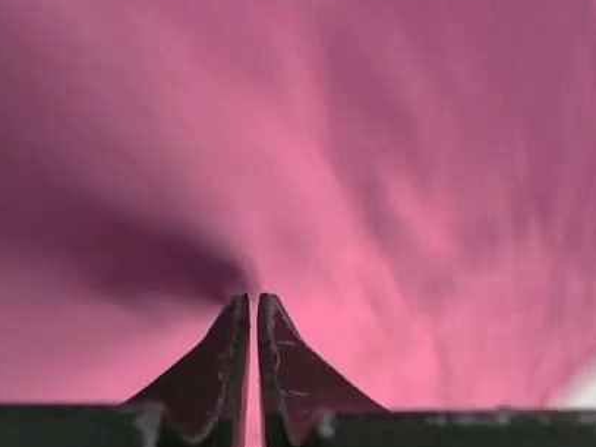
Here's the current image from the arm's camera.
Depth estimate for the point at (362, 15), please.
[A] 5.4 inches
[B] 7.8 inches
Answer: [A] 5.4 inches
I need to know: is the point at (249, 198) nearer the camera than the point at (494, 57) is?
[A] Yes
[B] No
Answer: [A] Yes
Using depth, how far is the point at (169, 188) from the point at (254, 78)?
[A] 0.5 inches
[B] 1.2 inches
[C] 0.8 inches
Answer: [B] 1.2 inches
How far away from the viewer does the point at (377, 49) sit?
[A] 9.7 inches
[B] 2.0 inches
[C] 3.4 inches
[D] 5.7 inches
Answer: [D] 5.7 inches
Roughly how far is the point at (362, 15) from the point at (284, 5) in the actual scene? (Unit: inches)
Answer: 0.9 inches
what depth is the point at (169, 188) at
[A] 1.1 inches
[B] 2.3 inches
[C] 5.1 inches
[D] 0.5 inches
Answer: [C] 5.1 inches
How far away does the point at (254, 78) sit from the point where this was shot?
[A] 2.9 inches
[B] 0.9 inches
[C] 1.6 inches
[D] 5.1 inches
Answer: [D] 5.1 inches
how far away is the point at (284, 5) from the camera in this shot
[A] 2.3 inches
[B] 4.9 inches
[C] 1.6 inches
[D] 3.4 inches
Answer: [B] 4.9 inches
